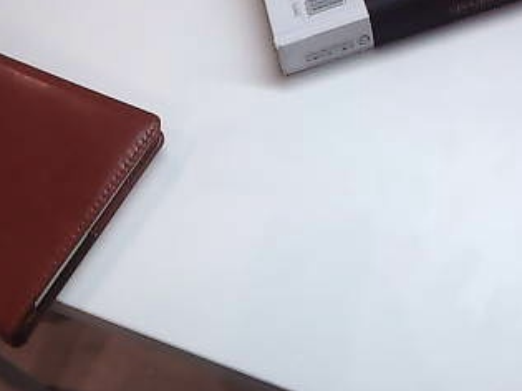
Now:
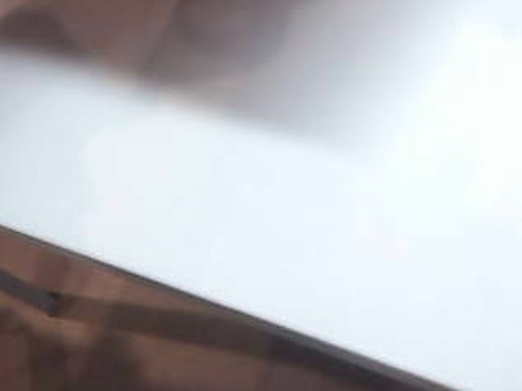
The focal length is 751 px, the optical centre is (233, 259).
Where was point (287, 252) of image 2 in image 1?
[308, 333]
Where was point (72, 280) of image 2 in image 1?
[70, 376]
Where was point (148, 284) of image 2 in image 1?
[186, 356]
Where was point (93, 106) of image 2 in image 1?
[144, 205]
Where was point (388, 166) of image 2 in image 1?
[395, 266]
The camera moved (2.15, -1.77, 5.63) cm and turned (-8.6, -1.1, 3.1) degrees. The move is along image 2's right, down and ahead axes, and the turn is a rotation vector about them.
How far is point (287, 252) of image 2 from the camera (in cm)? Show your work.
Match in image 1: (308, 333)
Lens distortion: small
Corrected for the turn = (308, 333) rotated by (8.6, 1.1, -3.1) degrees = (323, 216)
Shift in x = 323 − 287 = 36 px
Pixels from centre = 323 − 233 = 90 px
Depth = (focal length × move right − pixels from centre × move ahead) / shift = (751 × 2.15 − 90 × 5.63) / 36 = (1614.65 − 506.7) / 36 = 1107.95 / 36 = 30.8 cm
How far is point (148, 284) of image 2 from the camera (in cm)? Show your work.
Match in image 1: (186, 356)
Lens distortion: small
Corrected for the turn = (186, 356) rotated by (8.6, 1.1, -3.1) degrees = (203, 245)
Shift in x = 203 − 148 = 55 px
Pixels from centre = 203 − 233 = -30 px
Depth = (focal length × move right − pixels from centre × move ahead) / shift = (751 × 2.15 − (-30) × 5.63) / 55 = (1614.65 − (-168.9)) / 55 = 1783.55 / 55 = 32.4 cm
